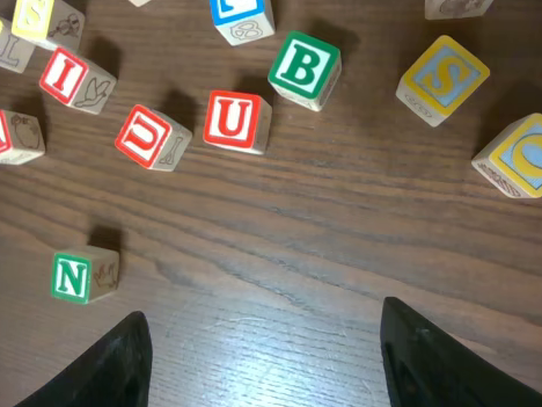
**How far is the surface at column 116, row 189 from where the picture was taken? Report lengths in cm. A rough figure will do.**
26 centimeters

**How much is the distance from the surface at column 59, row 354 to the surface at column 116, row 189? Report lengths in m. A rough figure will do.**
0.13 meters

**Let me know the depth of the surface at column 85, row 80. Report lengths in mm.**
233 millimeters

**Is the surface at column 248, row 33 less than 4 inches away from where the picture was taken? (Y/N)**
N

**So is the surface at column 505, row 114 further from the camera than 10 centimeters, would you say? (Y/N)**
Y

